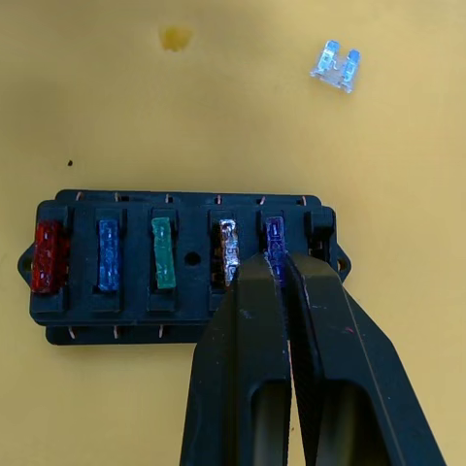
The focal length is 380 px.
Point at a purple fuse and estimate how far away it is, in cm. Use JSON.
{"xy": [274, 236], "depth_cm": 11.5}
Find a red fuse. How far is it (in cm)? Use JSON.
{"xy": [49, 257], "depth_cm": 10.0}
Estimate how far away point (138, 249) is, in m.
0.109
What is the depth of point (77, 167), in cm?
13.4
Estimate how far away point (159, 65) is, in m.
0.147
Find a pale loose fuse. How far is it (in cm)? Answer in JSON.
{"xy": [338, 65], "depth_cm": 15.6}
